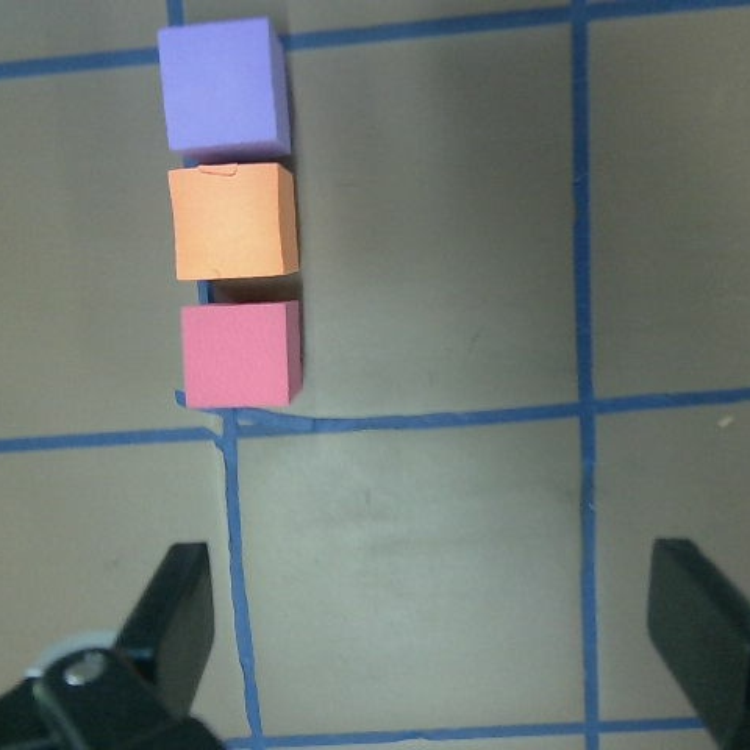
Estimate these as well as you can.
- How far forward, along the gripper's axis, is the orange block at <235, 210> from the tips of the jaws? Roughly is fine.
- about 0.25m
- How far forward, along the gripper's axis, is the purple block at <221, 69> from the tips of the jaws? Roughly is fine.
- about 0.25m
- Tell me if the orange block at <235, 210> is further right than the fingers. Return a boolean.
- false
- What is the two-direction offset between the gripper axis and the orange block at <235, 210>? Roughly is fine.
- left 0.09m; up 0.08m
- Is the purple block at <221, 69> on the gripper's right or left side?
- left
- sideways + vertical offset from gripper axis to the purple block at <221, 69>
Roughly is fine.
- left 0.10m; up 0.15m
